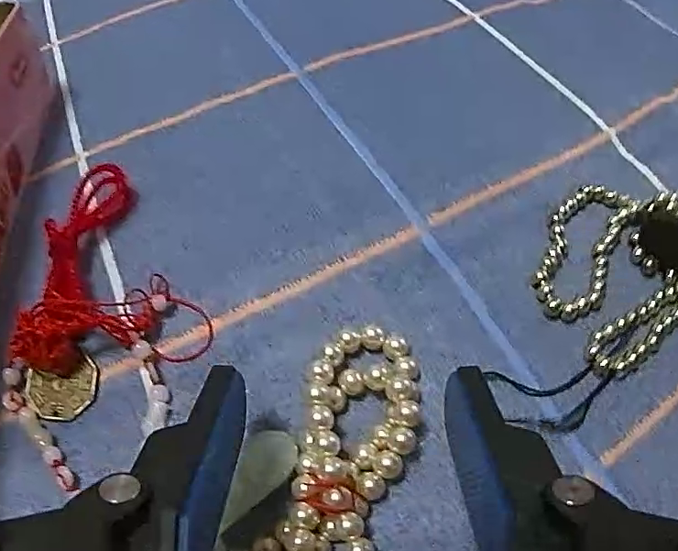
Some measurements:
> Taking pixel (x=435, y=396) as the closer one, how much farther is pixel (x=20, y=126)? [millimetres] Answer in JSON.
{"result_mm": 37}
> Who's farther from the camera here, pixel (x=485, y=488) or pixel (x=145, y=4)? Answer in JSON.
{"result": "pixel (x=145, y=4)"}
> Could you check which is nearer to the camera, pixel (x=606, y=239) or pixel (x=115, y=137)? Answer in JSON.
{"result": "pixel (x=606, y=239)"}
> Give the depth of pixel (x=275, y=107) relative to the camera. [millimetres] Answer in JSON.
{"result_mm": 205}
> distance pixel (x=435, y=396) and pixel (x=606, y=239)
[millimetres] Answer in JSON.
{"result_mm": 78}
